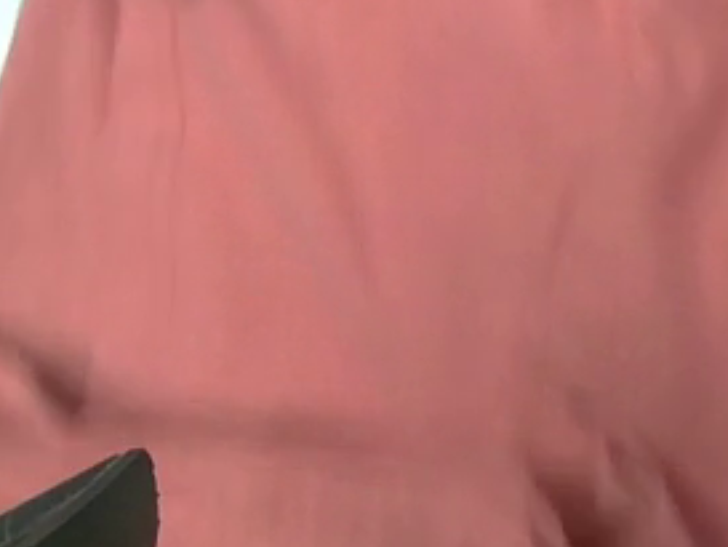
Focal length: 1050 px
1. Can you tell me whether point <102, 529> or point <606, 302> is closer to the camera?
Point <102, 529>.
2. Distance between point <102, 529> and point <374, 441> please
14.5 cm.
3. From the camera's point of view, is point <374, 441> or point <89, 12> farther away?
Point <89, 12>.
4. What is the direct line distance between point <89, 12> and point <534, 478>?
19.0 cm.
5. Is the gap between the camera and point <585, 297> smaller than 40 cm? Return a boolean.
True
